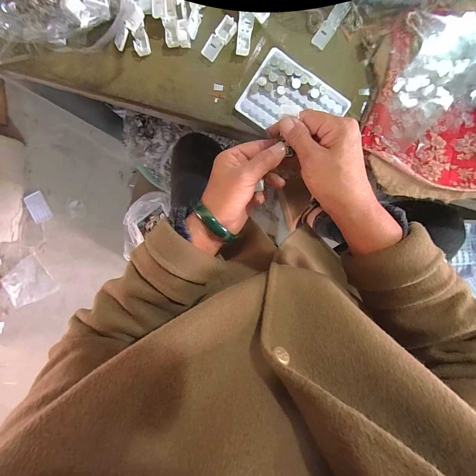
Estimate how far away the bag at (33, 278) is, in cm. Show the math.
Opposite edges: (7, 297), (47, 270)
Real span ≈ 21.9 cm
Apparent span = √((47 - 7)² + (297 - 270)²) = 48 px
Focal length ≈ 230 px
Distance from the camera = focal length × real span / apparent span = 230 × 21.9 / 48 = 104.9 cm
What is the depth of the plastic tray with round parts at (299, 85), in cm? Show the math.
Opposite edges: (263, 59), (343, 116)
Real span ≈ 13.2 cm
Apparent span = √((343 - 263)² + (116 - 59)²) = 98 px
Distance from the camera = focal length × real span / apparent span = 230 × 13.2 / 98 = 31.0 cm
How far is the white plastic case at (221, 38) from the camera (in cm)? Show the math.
Opposite edges: (233, 17), (204, 57)
Real span ≈ 6.5 cm
Apparent span = √((233 - 204)² + (57 - 17)²) = 49 px
Distance from the camera = focal length × real span / apparent span = 230 × 6.5 / 49 = 30.5 cm
